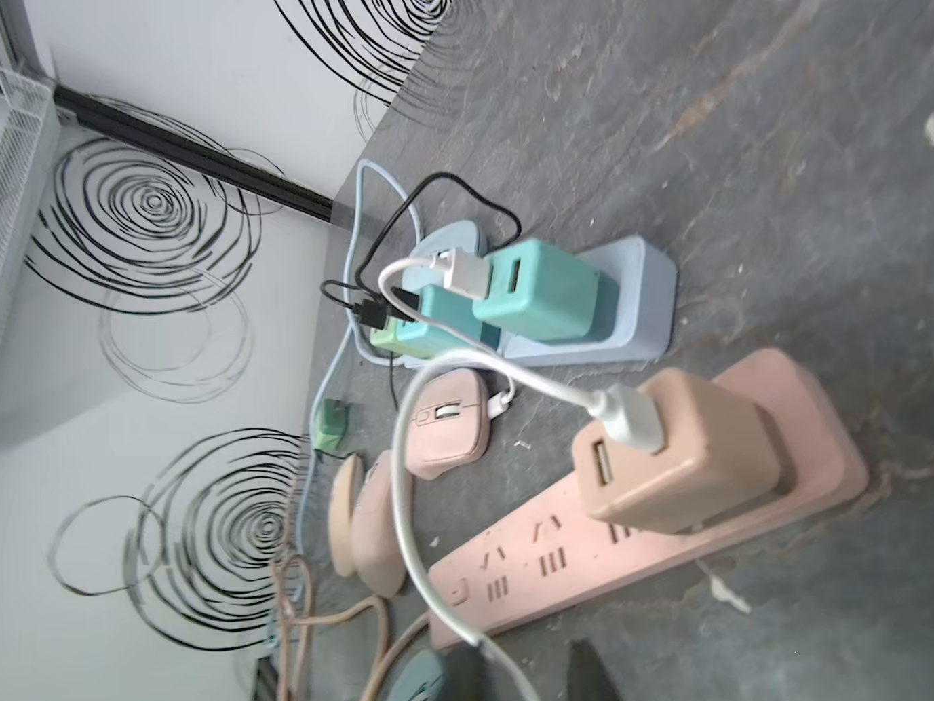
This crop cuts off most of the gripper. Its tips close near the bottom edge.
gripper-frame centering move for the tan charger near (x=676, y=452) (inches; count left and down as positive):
(-1.3, -1.3)
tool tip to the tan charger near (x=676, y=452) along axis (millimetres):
25
